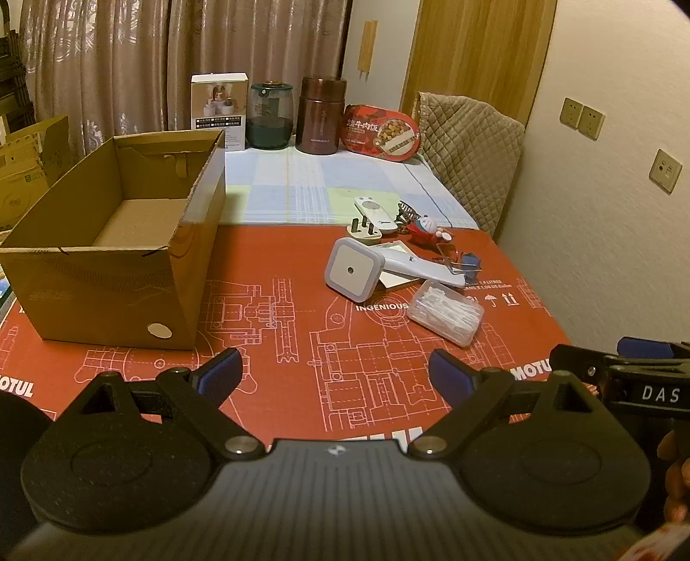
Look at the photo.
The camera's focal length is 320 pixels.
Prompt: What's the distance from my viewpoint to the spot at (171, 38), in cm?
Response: Roughly 106.7cm

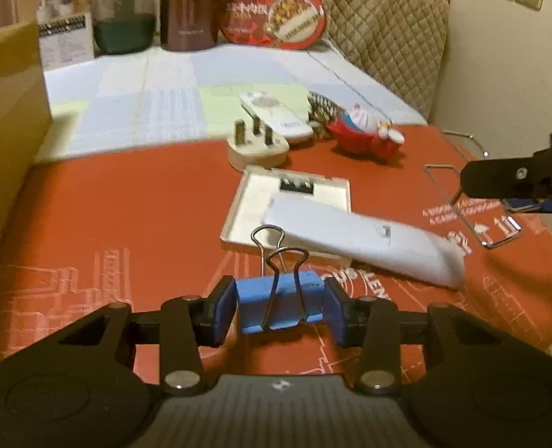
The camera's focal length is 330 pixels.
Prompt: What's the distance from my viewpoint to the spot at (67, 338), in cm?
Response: Roughly 6.9cm

